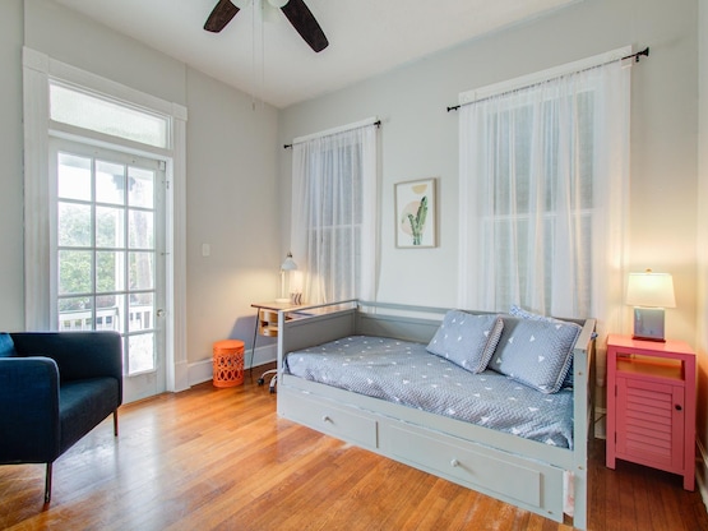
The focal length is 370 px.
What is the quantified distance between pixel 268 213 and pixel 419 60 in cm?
205

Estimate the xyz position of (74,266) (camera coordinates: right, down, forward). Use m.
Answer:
(-1.98, 0.00, 2.59)

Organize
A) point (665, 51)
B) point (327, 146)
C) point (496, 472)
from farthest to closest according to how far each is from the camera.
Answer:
point (327, 146), point (665, 51), point (496, 472)

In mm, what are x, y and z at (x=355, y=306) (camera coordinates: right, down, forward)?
(9, 386, 3454)

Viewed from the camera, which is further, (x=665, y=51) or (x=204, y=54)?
(x=204, y=54)

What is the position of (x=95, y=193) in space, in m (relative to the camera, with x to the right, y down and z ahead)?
(-1.91, -0.53, 2.69)

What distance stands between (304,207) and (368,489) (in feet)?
8.71

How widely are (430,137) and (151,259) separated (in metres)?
2.52

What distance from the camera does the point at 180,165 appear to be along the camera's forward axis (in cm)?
312

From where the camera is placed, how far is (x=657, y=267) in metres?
2.20

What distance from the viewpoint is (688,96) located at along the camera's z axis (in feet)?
6.95

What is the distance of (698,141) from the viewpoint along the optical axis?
6.86 feet

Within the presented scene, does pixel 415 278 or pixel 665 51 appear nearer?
pixel 665 51

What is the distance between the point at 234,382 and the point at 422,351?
1.70 meters

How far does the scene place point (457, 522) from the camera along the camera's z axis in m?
1.60

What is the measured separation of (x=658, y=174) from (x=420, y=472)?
2.18 m

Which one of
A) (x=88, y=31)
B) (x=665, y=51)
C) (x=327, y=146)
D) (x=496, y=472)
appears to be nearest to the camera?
(x=496, y=472)

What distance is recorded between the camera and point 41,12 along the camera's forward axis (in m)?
2.35

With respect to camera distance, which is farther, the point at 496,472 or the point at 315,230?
the point at 315,230

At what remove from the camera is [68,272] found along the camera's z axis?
2552mm

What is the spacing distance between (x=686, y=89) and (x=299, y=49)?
2.53 meters

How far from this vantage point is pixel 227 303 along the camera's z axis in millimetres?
3559

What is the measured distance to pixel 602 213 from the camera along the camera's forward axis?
230cm
